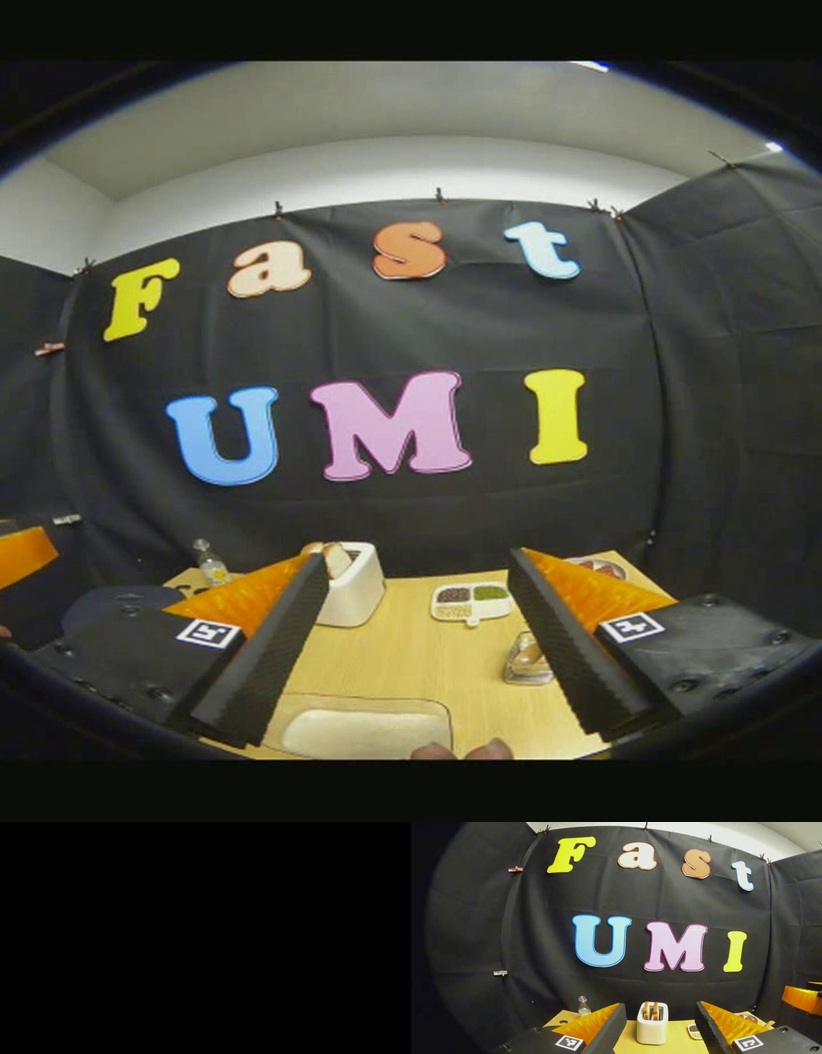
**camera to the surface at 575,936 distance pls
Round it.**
Approx. 89 cm

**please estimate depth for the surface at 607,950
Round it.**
Approx. 88 cm

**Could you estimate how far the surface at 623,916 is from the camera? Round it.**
Approx. 88 cm

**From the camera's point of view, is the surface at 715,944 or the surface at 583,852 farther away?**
The surface at 583,852

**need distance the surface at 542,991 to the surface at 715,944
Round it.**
Approx. 111 cm

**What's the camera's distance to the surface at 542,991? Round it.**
Approx. 89 cm

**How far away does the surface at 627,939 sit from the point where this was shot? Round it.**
Approx. 87 cm

